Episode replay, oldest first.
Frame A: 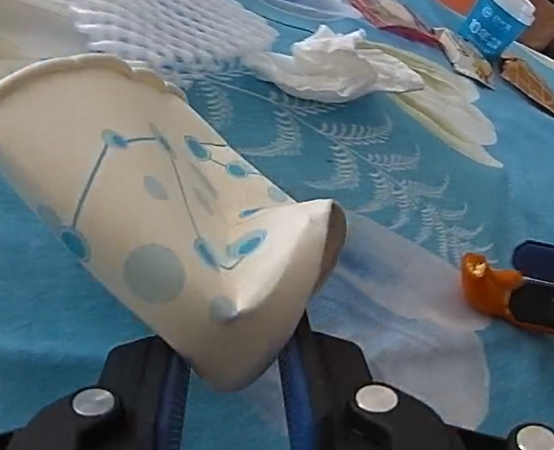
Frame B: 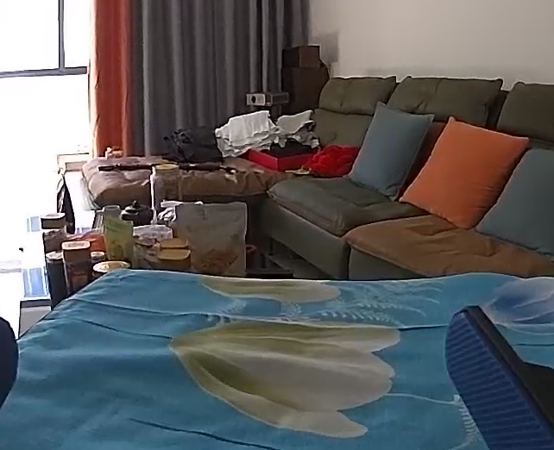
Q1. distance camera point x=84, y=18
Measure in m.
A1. 3.485

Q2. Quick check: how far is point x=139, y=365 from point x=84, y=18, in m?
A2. 3.751

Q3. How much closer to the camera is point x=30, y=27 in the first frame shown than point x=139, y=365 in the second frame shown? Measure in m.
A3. 0.138

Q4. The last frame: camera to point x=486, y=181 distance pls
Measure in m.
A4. 1.770

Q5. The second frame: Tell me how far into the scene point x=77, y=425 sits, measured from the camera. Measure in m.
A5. 0.281

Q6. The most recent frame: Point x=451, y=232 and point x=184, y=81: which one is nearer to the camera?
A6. point x=451, y=232

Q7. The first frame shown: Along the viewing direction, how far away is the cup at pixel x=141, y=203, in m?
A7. 0.095

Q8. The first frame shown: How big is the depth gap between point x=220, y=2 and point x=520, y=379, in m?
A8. 0.043

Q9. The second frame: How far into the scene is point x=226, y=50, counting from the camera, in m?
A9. 3.687

